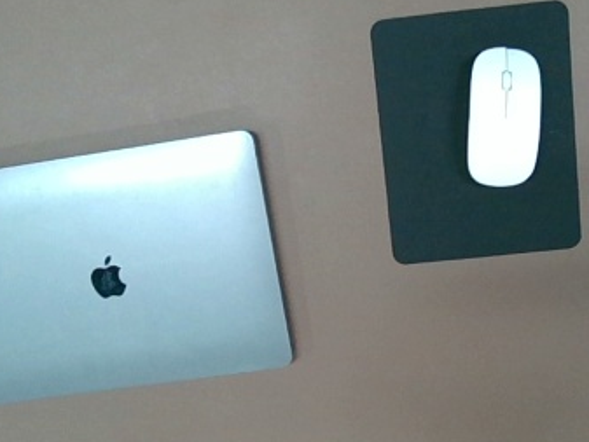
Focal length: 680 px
line length the surface at (308, 259) to the surface at (245, 42) - 193 millimetres.
the surface at (179, 252) z-depth - 609 millimetres.
line length the surface at (247, 236) to the surface at (179, 252) - 62 millimetres.
camera depth of the surface at (245, 42) - 584 millimetres.
